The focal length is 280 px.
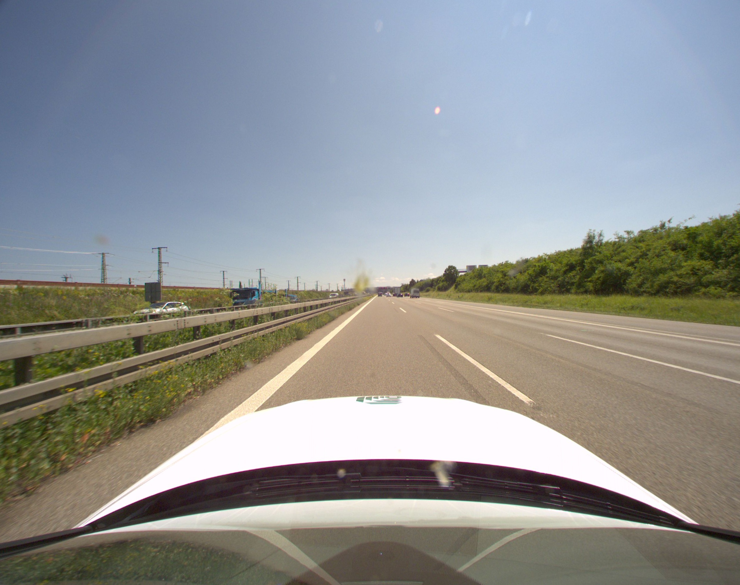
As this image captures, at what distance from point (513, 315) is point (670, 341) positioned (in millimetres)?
9096

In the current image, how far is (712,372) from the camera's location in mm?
4924

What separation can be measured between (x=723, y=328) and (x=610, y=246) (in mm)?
24989

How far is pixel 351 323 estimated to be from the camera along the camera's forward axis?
14.2m

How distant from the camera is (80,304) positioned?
1007 inches

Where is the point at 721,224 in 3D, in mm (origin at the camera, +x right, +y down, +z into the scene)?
(25345, -4780, 20241)

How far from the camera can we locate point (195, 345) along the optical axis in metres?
4.79

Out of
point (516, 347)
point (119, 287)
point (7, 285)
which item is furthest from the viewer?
point (119, 287)

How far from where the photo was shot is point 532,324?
41.0 ft

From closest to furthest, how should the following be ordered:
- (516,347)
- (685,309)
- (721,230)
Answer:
(516,347) < (685,309) < (721,230)

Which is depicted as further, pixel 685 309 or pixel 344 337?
pixel 685 309

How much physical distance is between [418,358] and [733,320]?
49.6ft

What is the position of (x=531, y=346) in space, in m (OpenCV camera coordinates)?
(4.24, 1.49, 7.52)

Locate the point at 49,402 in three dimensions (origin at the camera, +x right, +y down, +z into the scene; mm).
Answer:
(-3173, 1075, 2701)

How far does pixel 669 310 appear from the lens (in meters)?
16.8

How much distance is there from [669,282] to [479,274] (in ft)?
138

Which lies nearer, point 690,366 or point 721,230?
point 690,366

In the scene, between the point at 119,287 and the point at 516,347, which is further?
the point at 119,287

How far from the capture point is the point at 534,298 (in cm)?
3192

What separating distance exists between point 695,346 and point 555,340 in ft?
10.5

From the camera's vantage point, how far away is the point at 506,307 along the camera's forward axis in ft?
82.8

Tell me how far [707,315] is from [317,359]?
59.5ft

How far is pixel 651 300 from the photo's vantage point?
61.7 ft
